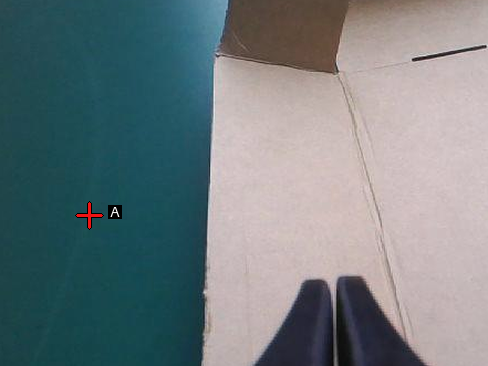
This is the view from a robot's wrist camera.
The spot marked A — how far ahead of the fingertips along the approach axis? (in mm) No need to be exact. 235 mm
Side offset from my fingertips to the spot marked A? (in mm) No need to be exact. 158 mm to the left
